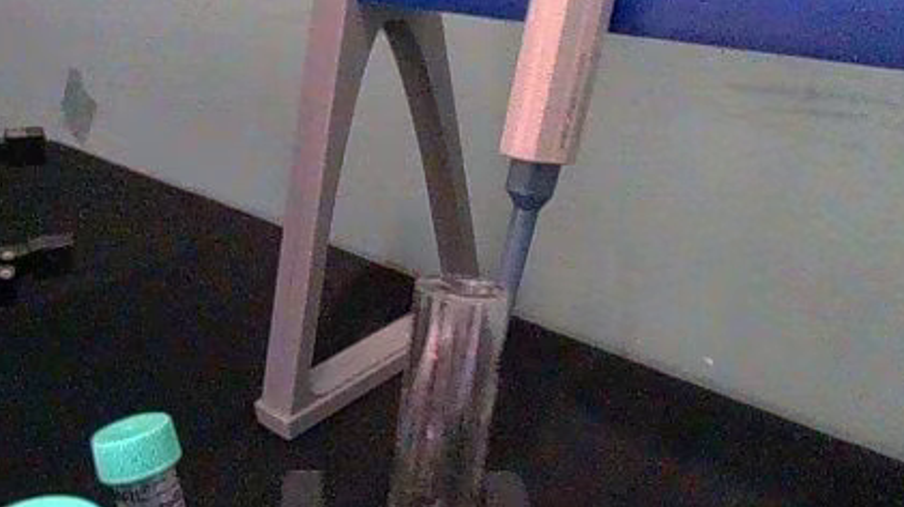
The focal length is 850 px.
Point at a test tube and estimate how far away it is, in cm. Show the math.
Position in the image: (458, 310)
Edges: (391, 470), (480, 482)
Size in the image = √((480 − 391)² + (482 − 470)²) = 90 px
Physical size ≈ 1.8 cm
Distance from the camera = focal length × physical size / size in the image = 850 × 1.8 / 90 = 17.0 cm
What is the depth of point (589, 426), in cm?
41.8
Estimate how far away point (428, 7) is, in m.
0.34
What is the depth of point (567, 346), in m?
0.48
